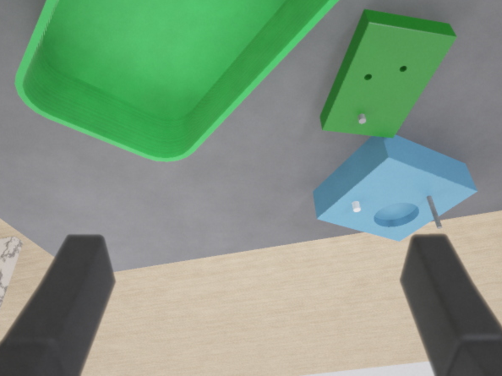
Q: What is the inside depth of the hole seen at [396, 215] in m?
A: 0.010
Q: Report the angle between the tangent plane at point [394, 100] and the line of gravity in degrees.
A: 90
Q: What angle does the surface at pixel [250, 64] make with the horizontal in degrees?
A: 90
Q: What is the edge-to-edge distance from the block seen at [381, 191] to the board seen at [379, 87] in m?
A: 0.006
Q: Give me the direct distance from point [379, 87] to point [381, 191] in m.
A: 0.126
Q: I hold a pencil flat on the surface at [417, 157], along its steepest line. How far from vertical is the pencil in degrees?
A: 0
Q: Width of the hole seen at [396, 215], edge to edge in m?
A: 0.051
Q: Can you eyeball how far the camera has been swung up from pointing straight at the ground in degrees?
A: 54
